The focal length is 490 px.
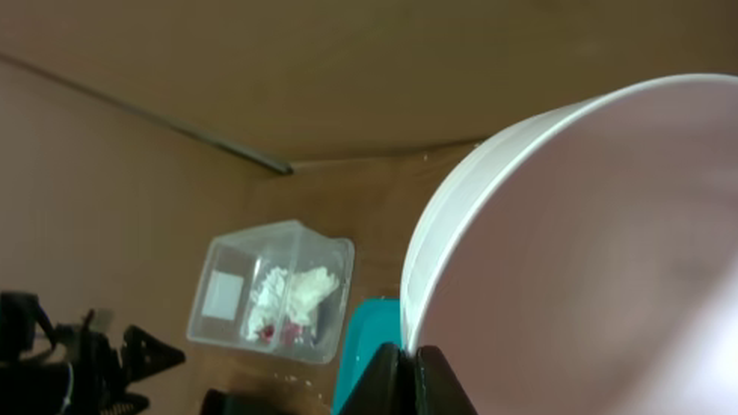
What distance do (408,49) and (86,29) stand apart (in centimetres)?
40.0

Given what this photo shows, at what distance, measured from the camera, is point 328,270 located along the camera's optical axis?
2.515 feet

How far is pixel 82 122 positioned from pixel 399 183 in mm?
659

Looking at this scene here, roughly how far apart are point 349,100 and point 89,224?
665 mm

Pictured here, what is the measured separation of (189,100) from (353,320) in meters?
0.416

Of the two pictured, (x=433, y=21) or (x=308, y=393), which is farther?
(x=308, y=393)

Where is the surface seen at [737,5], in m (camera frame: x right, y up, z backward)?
(0.247, 0.136, -0.303)

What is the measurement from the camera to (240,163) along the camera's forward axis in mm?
1147

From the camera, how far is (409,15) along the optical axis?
1.312 ft

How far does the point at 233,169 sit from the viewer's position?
3.752ft

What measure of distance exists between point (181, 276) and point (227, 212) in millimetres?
168

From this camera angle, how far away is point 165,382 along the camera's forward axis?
1017 millimetres

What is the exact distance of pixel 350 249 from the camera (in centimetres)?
76.5

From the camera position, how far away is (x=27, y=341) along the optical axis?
0.538 metres

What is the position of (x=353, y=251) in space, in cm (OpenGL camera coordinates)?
(-2.1, -6.7, -76.1)

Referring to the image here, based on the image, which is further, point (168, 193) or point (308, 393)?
point (168, 193)

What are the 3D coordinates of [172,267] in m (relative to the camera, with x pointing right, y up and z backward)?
(-0.411, -0.126, -1.071)

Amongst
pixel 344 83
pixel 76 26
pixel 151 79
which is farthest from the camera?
pixel 151 79

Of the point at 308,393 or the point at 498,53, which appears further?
the point at 308,393

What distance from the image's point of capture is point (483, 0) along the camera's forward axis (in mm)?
362

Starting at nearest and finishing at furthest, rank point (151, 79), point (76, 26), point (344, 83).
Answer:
point (344, 83) < point (76, 26) < point (151, 79)

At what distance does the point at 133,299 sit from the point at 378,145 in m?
0.628

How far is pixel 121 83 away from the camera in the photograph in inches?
31.30
